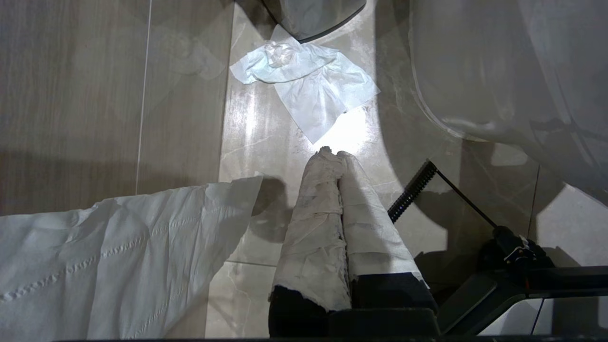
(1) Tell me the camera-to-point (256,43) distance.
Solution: 23.4 in
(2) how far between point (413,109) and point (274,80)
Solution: 10.9 in
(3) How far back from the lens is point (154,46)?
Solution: 13.0 in
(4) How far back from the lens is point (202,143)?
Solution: 19.6 in
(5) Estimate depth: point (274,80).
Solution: 23.3 in
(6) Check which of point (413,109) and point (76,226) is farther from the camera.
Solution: Point (413,109)
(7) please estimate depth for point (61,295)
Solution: 4.1 in
